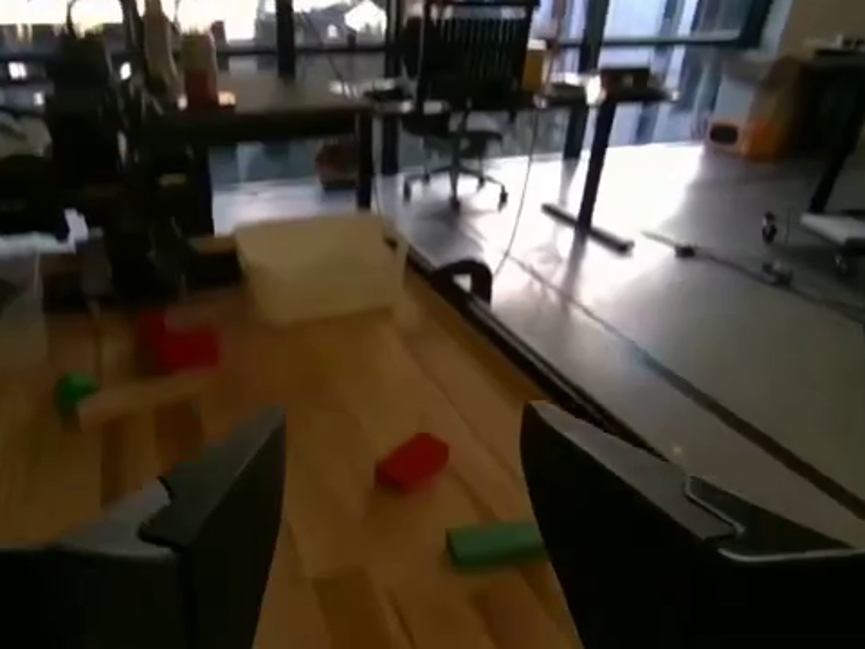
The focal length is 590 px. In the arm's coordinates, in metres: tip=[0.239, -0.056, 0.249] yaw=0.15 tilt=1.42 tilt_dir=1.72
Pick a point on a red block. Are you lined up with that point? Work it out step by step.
Red block: at (418, 460)
Where the gripper would land if lowered vertically: below the image
Gap right in the image ≈ 0.042 m
Gap up in the image ≈ 0.278 m
Image right, in the arm's axes = (cos(yaw), sin(yaw)) = (cos(0.15), sin(0.15)) = (0.989, 0.149)
Image up, in the arm's axes = (-sin(yaw), cos(yaw)) = (-0.149, 0.989)
Move = gap right × image right + gap up × image up = 0.042 × (0.989, 0.149) + 0.278 × (-0.149, 0.989) = (0.000, 0.281) m
New position = tip + move = (0.239, -0.056) + (0.000, 0.281) = (0.239, 0.225) m
Length of the move = √(0.000² + 0.281²) = 0.281 m
Lined up (within 0.02 m)? 0.281 ≥ 0.02, so no
